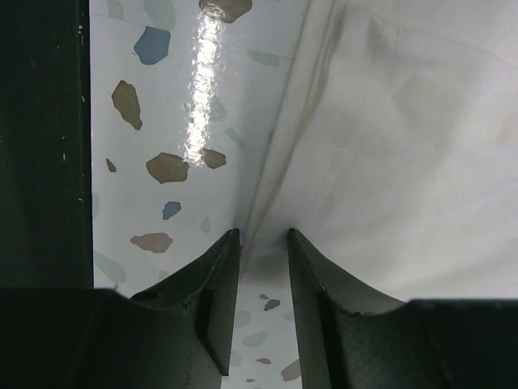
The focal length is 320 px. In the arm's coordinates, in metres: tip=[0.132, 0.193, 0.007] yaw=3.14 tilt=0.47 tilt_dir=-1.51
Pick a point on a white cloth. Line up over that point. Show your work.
White cloth: at (391, 165)
Going straight down, the gripper lands at: (262, 233)
Gap right in the image ≈ 0.056 m
Gap up in the image ≈ 0.035 m
Image right, in the arm's axes = (cos(yaw), sin(yaw)) = (cos(3.14), sin(3.14)) = (-1.000, 0.002)
Image up, in the arm's axes = (-sin(yaw), cos(yaw)) = (-0.002, -1.000)
Move = gap right × image right + gap up × image up = 0.056 × (-1.000, 0.002) + 0.035 × (-0.002, -1.000) = (-0.056, -0.035) m
New position = tip + move = (0.132, 0.193) + (-0.056, -0.035) = (0.076, 0.158) m
Length of the move = √((-0.056)² + (-0.035)²) = 0.066 m
Lined up already (within 0.02 m)? 0.066 ≥ 0.02, so no
